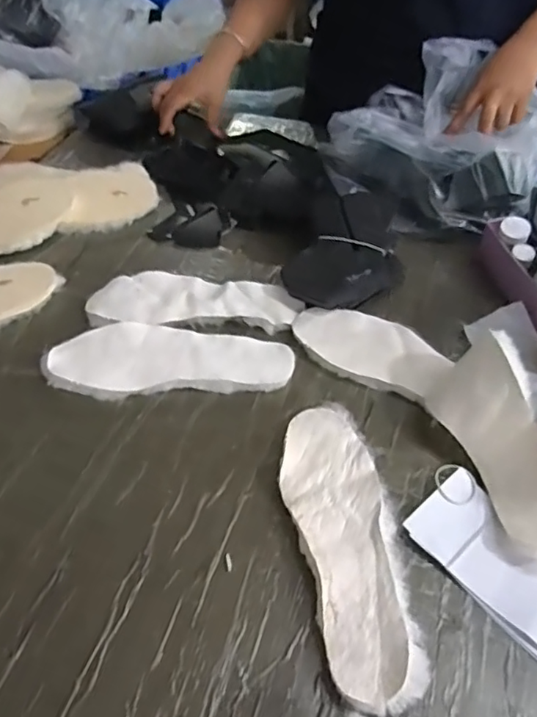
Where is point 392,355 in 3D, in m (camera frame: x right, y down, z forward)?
(0.143, -0.004, 0.666)

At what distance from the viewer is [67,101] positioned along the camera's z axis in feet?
3.475

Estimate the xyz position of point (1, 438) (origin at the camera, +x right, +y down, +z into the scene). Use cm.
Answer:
(-27.8, 8.4, 60.1)

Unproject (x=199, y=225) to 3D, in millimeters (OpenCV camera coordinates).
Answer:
(-102, -196, 851)

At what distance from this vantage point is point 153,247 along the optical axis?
2.705ft

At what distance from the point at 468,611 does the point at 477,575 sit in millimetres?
33

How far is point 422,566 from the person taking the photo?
1.688 ft

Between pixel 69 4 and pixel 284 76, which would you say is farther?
pixel 284 76

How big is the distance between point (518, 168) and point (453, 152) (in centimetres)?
10.2

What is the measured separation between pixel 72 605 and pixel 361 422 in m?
0.329

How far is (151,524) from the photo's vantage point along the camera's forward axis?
0.541 meters

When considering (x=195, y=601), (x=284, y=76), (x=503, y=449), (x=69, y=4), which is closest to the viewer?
(x=195, y=601)

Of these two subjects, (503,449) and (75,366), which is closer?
(503,449)

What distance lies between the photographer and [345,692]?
1.419 feet

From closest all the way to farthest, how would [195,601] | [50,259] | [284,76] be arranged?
[195,601], [50,259], [284,76]

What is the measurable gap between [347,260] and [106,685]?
1.706 feet

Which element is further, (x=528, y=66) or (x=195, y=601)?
(x=528, y=66)

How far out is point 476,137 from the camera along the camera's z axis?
2.667ft

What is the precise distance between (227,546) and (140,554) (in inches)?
3.09

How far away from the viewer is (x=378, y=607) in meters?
0.474

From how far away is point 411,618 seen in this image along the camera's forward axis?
466mm

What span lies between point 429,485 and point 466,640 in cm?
14.1

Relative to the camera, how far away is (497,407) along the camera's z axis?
552mm
